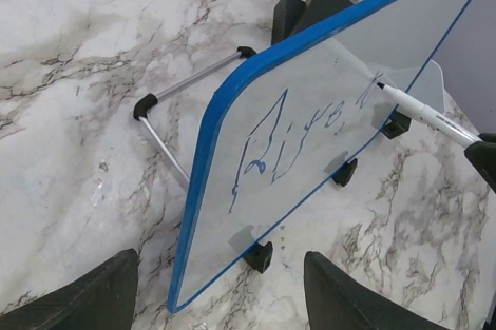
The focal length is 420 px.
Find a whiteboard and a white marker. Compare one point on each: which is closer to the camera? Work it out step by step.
Whiteboard: at (300, 109), depth ≈ 19.2 cm
White marker: at (417, 109), depth ≈ 27.1 cm
Depths: 19.2 < 27.1
Closer: whiteboard
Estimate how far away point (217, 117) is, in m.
0.137
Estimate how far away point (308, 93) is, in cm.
18.5
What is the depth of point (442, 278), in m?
0.475
